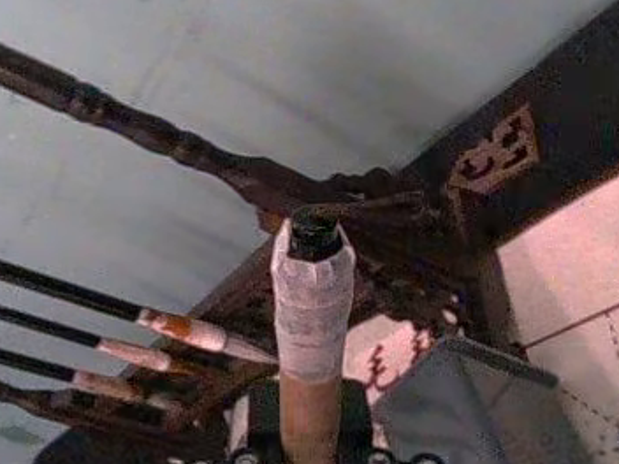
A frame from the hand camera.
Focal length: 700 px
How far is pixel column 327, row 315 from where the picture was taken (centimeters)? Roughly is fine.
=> ~13 centimeters
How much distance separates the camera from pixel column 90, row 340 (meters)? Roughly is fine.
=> ~0.35 meters
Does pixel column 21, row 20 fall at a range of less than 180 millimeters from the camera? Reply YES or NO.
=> NO
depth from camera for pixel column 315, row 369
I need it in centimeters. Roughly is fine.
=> ~14 centimeters
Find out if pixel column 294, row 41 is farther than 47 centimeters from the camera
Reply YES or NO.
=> NO
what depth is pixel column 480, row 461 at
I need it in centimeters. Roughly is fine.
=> ~22 centimeters
